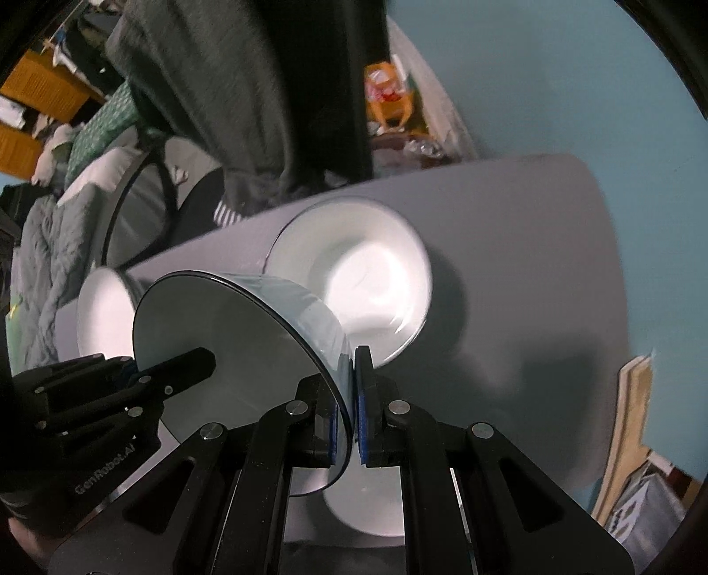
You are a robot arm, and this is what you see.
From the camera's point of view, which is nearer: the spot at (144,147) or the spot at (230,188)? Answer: spot at (230,188)
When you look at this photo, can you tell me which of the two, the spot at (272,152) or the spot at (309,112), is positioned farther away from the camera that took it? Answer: spot at (272,152)
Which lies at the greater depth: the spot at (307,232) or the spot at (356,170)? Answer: spot at (356,170)
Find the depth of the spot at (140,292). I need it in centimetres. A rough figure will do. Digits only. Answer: 23
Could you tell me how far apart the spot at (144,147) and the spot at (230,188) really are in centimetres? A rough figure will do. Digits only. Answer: 115
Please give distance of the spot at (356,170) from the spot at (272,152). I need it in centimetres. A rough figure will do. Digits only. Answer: 16
